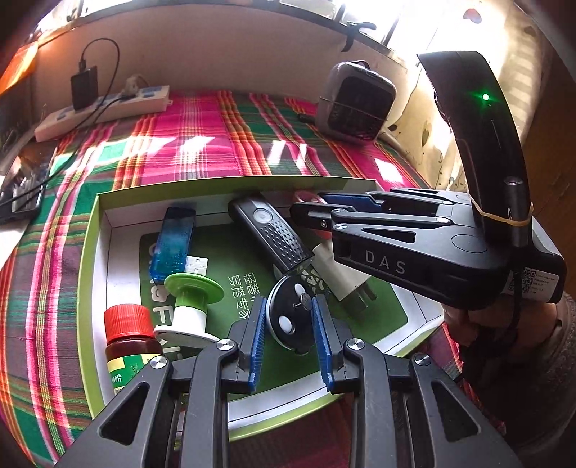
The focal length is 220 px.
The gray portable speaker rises 12.4 cm from the tabletop.
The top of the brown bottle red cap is 3.1 cm above the tabletop.
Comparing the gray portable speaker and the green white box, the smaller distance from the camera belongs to the green white box.
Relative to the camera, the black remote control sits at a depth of 13.7 cm.
